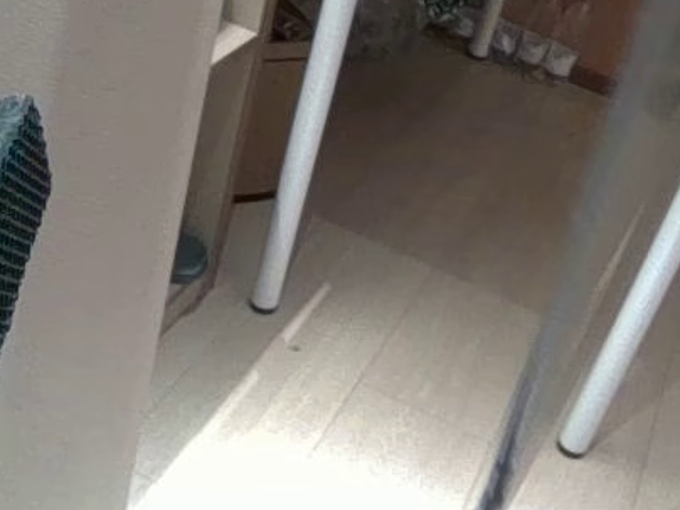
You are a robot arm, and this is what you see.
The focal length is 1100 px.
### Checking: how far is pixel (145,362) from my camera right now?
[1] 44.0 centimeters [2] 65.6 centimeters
2

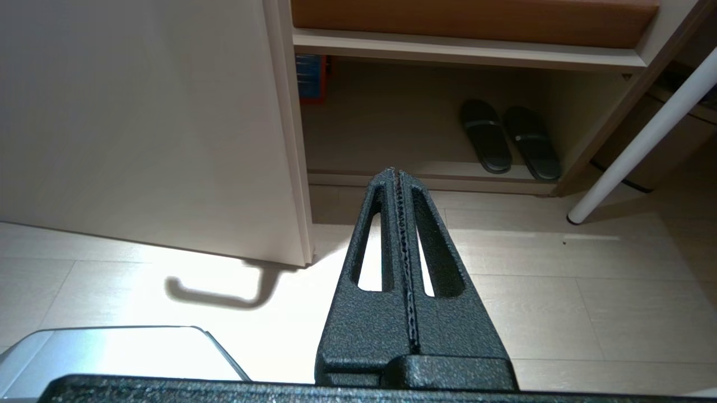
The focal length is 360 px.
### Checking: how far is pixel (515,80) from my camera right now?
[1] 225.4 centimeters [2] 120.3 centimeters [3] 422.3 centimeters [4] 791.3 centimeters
2

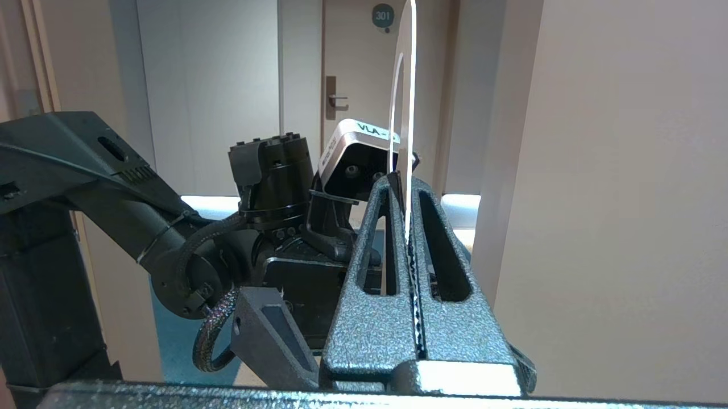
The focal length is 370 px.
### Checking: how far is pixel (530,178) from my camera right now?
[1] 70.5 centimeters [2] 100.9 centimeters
1

